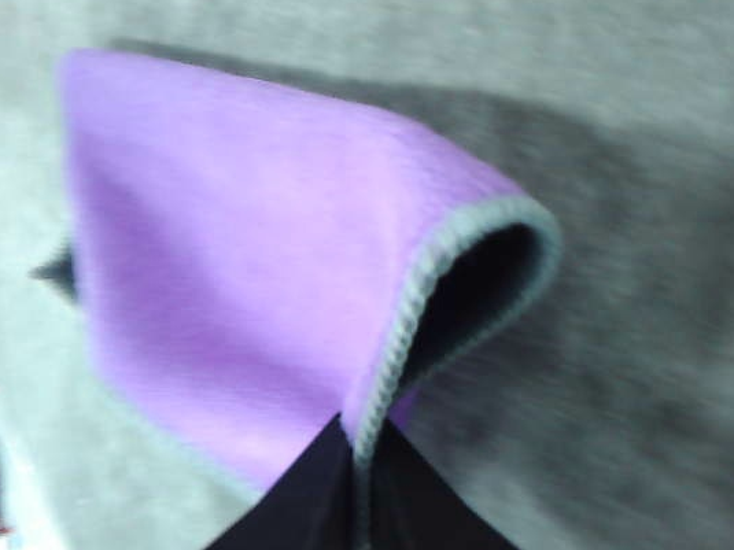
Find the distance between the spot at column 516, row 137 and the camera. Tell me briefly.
4.8 in, roughly.
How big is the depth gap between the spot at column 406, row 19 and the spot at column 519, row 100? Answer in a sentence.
The spot at column 406, row 19 is 0.8 in farther back.
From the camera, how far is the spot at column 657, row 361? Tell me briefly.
4.1 in.
